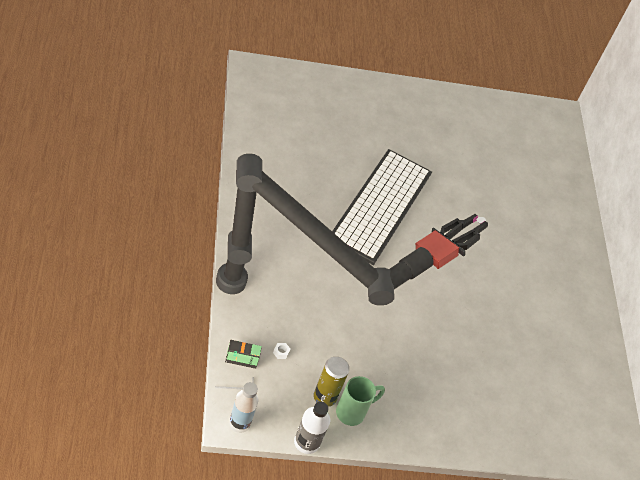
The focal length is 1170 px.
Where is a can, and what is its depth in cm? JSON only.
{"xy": [331, 380], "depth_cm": 247.9}
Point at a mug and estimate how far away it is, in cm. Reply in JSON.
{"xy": [357, 400], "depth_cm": 258.5}
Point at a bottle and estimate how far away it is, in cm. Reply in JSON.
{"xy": [244, 408], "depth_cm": 240.9}
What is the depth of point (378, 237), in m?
2.867
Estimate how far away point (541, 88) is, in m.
4.691
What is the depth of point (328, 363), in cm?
248.0
